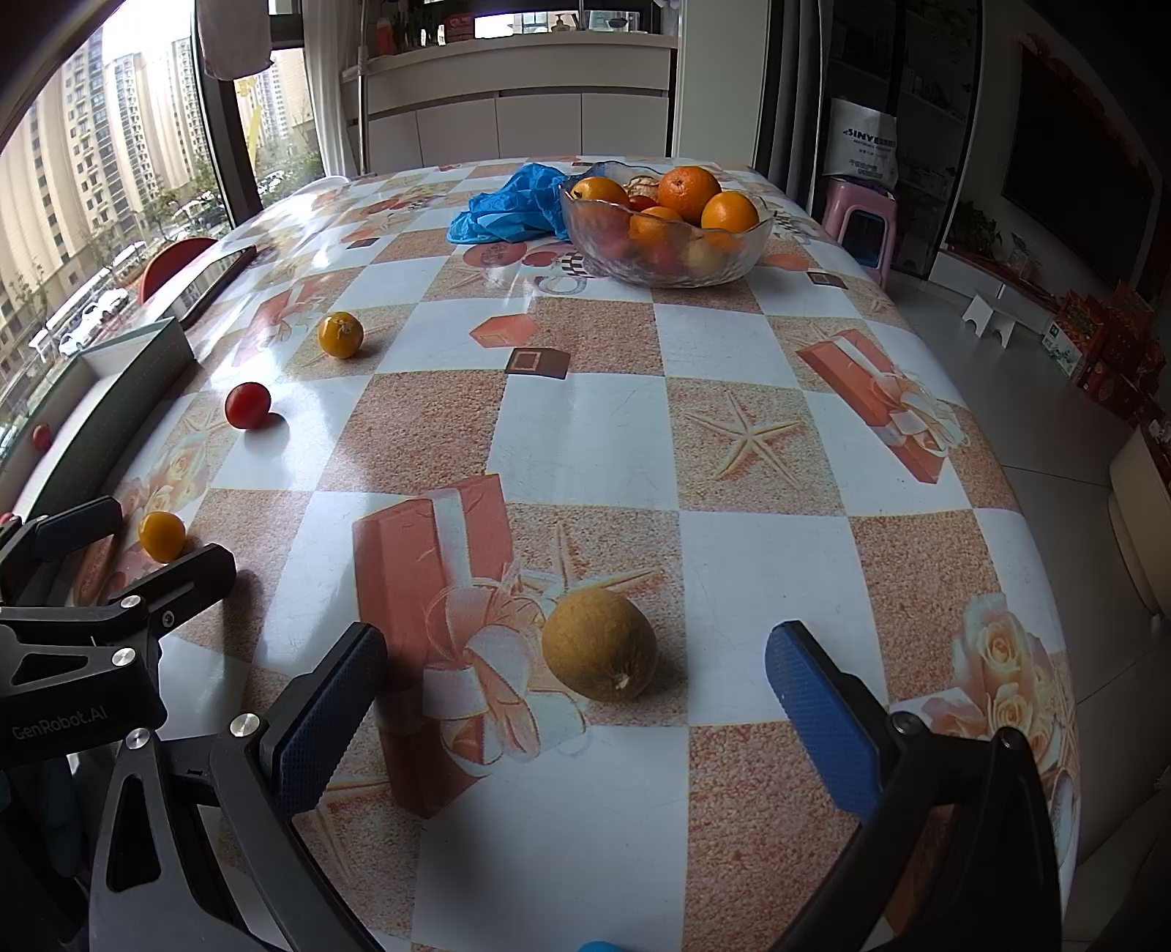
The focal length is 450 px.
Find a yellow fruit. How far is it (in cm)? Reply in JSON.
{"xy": [339, 332], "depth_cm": 18.1}
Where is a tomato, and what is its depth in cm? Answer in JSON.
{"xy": [249, 401], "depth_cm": 15.9}
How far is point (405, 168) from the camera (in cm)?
123.2
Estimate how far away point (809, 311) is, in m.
0.22
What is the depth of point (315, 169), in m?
1.17
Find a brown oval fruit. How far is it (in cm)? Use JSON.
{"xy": [599, 646], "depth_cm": 9.2}
